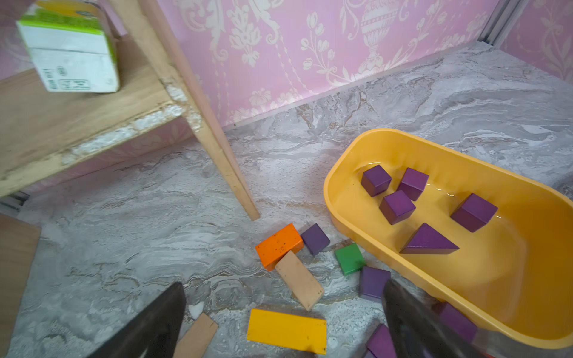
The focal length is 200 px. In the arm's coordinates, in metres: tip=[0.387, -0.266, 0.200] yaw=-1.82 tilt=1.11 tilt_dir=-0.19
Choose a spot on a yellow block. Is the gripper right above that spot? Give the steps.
Yellow block: pixel (287, 330)
Going straight down, the gripper lands at: (303, 316)
Gap right in the picture ≈ -0.019 m
Gap up in the picture ≈ -0.012 m
Picture right, in the arm's axes = (cos(yaw), sin(yaw)) = (cos(-1.82), sin(-1.82)) = (-0.247, -0.969)
Picture up, in the arm's axes = (-sin(yaw), cos(yaw)) = (0.969, -0.247)
Move = gap right · picture right + gap up · picture up = -0.019 · (-0.247, -0.969) + (-0.012) · (0.969, -0.247) = (-0.007, 0.021) m
Goal = tip + move = (0.387, -0.266) + (-0.007, 0.021) = (0.380, -0.245) m
Distance to move = √((-0.007)² + 0.021²) = 0.022 m
Lined up (within 0.02 m)? 0.022 ≥ 0.02, so no
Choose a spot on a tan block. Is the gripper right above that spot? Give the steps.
Tan block: pixel (299, 281)
Going straight down, the gripper lands at: (303, 316)
Gap right in the picture ≈ -0.002 m
Gap up in the picture ≈ 0.032 m
Picture right, in the arm's axes = (cos(yaw), sin(yaw)) = (cos(-1.82), sin(-1.82)) = (-0.247, -0.969)
Picture up, in the arm's axes = (-sin(yaw), cos(yaw)) = (0.969, -0.247)
Move = gap right · picture right + gap up · picture up = -0.002 · (-0.247, -0.969) + 0.032 · (0.969, -0.247) = (0.032, -0.006) m
Goal = tip + move = (0.387, -0.266) + (0.032, -0.006) = (0.419, -0.272) m
Distance to move = √(0.032² + (-0.006)²) = 0.033 m
Lined up (within 0.02 m)? 0.033 ≥ 0.02, so no
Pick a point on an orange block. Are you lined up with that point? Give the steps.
Orange block: pixel (279, 246)
Going straight down, the gripper lands at: (303, 316)
Gap right in the picture ≈ -0.026 m
Gap up in the picture ≈ 0.073 m
Picture right, in the arm's axes = (cos(yaw), sin(yaw)) = (cos(-1.82), sin(-1.82)) = (-0.247, -0.969)
Picture up, in the arm's axes = (-sin(yaw), cos(yaw)) = (0.969, -0.247)
Move = gap right · picture right + gap up · picture up = -0.026 · (-0.247, -0.969) + 0.073 · (0.969, -0.247) = (0.077, 0.007) m
Goal = tip + move = (0.387, -0.266) + (0.077, 0.007) = (0.464, -0.259) m
Distance to move = √(0.077² + 0.007²) = 0.077 m
Lined up (within 0.02 m)? 0.077 ≥ 0.02, so no
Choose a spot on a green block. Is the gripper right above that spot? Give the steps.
Green block: pixel (349, 258)
Going straight down, the gripper lands at: (303, 316)
Gap right in the picture ≈ 0.064 m
Gap up in the picture ≈ 0.058 m
Picture right, in the arm's axes = (cos(yaw), sin(yaw)) = (cos(-1.82), sin(-1.82)) = (-0.247, -0.969)
Picture up, in the arm's axes = (-sin(yaw), cos(yaw)) = (0.969, -0.247)
Move = gap right · picture right + gap up · picture up = 0.064 · (-0.247, -0.969) + 0.058 · (0.969, -0.247) = (0.040, -0.076) m
Goal = tip + move = (0.387, -0.266) + (0.040, -0.076) = (0.427, -0.342) m
Distance to move = √(0.040² + (-0.076)²) = 0.086 m
Lined up (within 0.02 m)? 0.086 ≥ 0.02, so no
